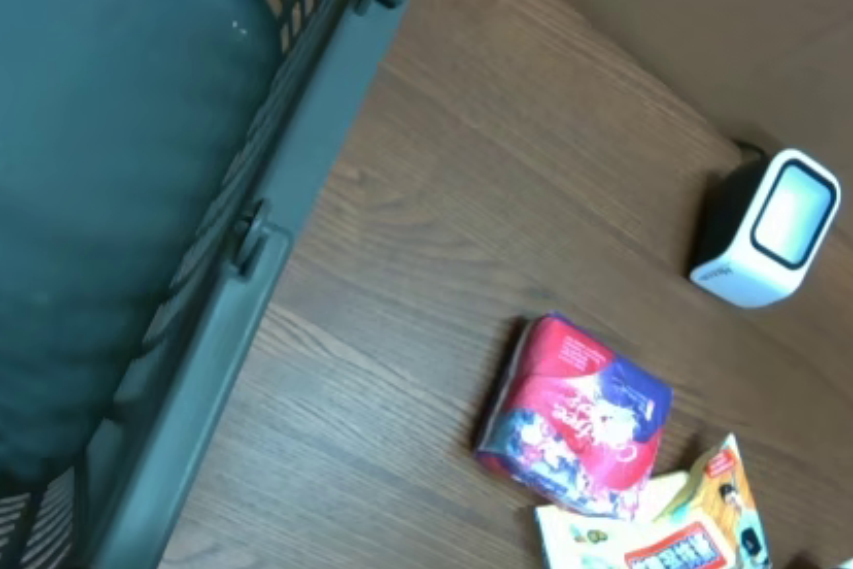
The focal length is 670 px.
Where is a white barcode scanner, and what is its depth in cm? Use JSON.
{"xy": [775, 203], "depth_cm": 57.5}
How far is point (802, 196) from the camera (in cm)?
58.2
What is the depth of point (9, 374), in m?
0.375
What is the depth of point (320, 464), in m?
0.475
